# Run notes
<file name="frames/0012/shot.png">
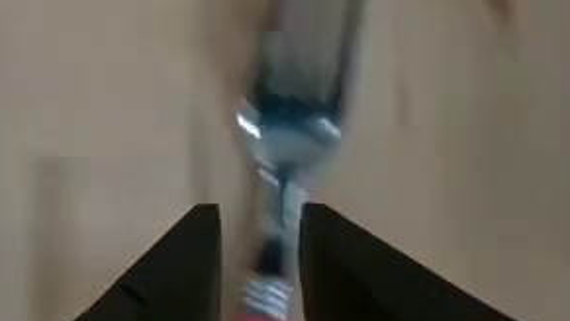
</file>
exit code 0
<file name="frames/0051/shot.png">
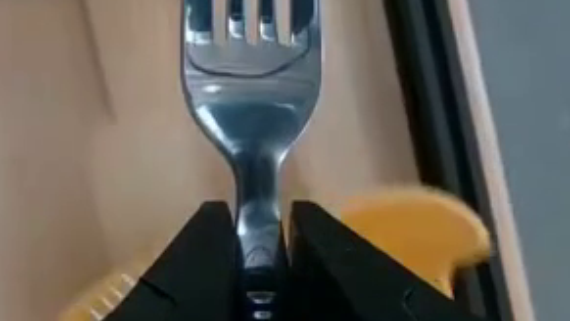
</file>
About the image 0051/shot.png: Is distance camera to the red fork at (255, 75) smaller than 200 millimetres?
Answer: Yep
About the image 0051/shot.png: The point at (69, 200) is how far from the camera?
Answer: Roughly 243 millimetres from the viewpoint.
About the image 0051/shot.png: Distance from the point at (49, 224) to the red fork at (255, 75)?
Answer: I get 168 millimetres.
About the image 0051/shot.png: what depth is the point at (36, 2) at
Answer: Its depth is about 239 millimetres.
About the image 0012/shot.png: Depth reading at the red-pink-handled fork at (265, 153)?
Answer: It's about 168 millimetres away.
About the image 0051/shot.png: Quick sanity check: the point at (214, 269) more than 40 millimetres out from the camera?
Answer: Yep
